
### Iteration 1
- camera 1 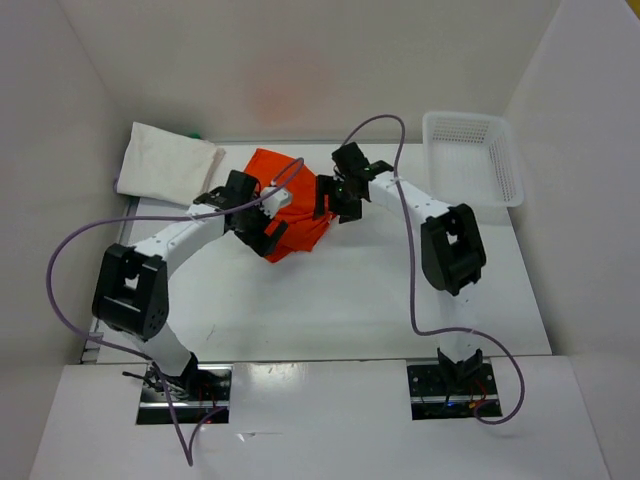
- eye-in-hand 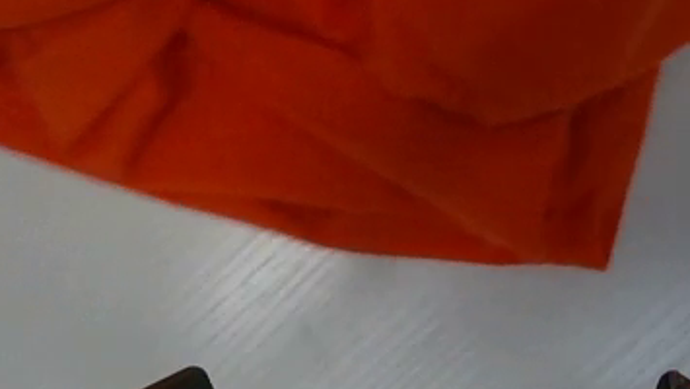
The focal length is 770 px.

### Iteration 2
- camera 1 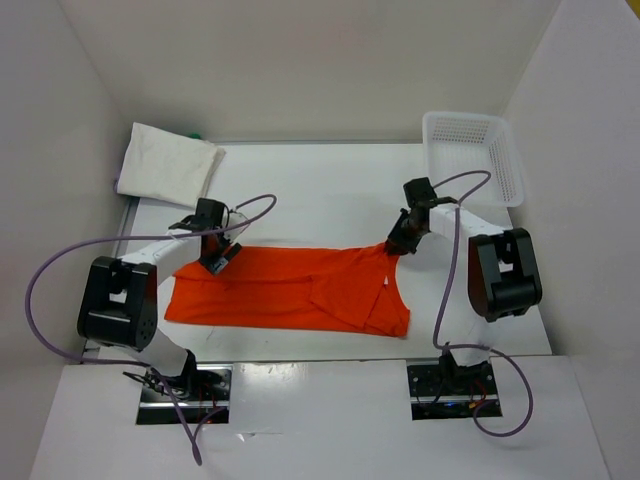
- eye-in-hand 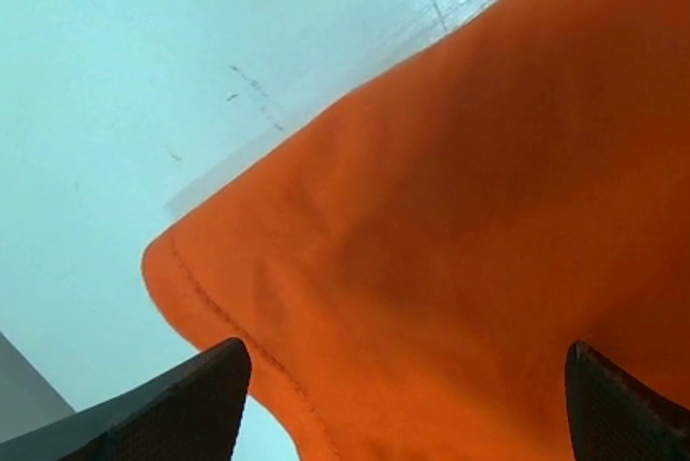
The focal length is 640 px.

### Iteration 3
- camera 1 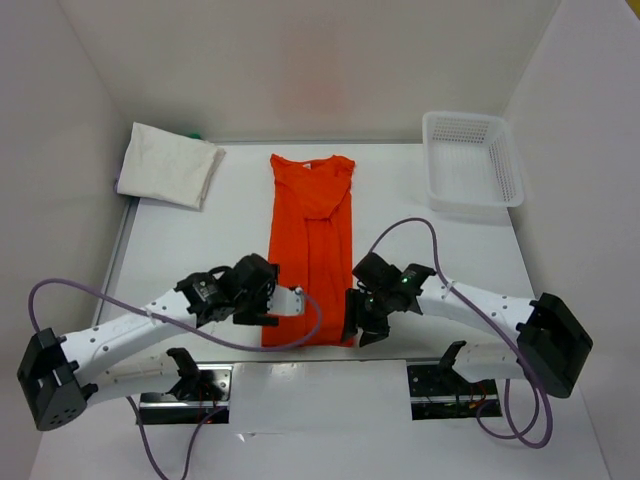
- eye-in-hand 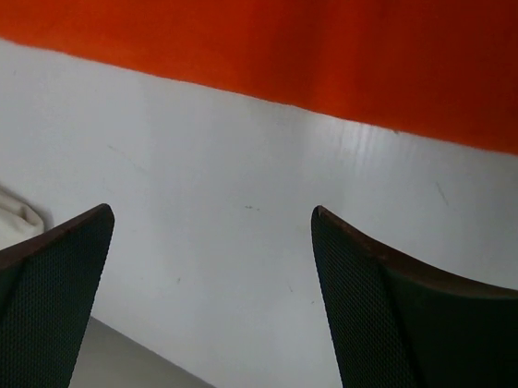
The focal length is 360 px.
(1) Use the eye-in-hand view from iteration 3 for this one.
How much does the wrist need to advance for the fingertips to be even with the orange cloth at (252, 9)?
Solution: 10.7 centimeters
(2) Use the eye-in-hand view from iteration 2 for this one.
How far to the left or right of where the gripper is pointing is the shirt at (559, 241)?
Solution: 3.4 centimeters to the right
